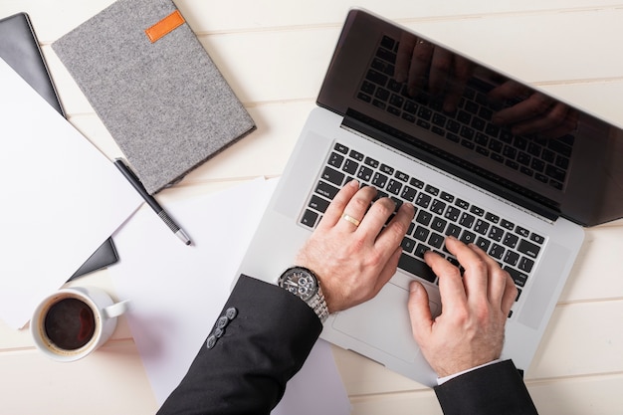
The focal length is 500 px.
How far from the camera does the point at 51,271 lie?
2.60ft

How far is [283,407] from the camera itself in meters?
0.79

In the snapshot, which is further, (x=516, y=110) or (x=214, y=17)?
(x=214, y=17)

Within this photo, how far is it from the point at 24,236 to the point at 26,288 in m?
0.08

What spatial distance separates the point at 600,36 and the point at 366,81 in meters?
0.46

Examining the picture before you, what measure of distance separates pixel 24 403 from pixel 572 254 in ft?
2.94

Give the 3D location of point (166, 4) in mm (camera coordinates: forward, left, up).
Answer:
(812, 233, 327)

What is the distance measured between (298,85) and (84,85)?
0.34 m

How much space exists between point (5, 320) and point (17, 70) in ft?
1.32

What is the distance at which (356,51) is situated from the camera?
650 mm

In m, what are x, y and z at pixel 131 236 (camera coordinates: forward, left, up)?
(0.80, 0.29, -0.05)

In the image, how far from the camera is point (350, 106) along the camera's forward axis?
0.76 meters

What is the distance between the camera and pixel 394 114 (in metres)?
0.73

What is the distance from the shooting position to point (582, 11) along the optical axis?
2.83 feet

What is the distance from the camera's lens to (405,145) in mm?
794

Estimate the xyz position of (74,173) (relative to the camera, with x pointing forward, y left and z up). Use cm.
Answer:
(81, 38, 5)

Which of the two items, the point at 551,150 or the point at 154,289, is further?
the point at 154,289

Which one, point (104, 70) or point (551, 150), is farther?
point (104, 70)

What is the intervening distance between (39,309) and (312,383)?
413mm

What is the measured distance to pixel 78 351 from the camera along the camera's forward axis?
2.32 ft

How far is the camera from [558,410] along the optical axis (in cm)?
82
